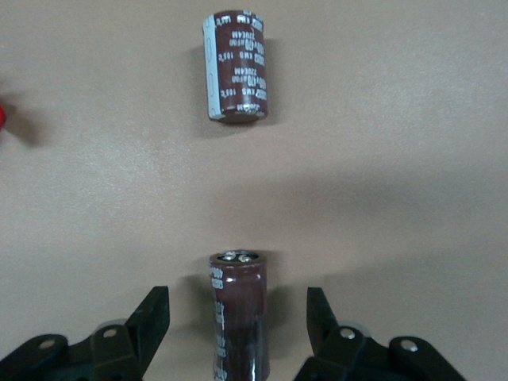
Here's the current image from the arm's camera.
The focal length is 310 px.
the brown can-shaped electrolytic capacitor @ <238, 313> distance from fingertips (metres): 0.020
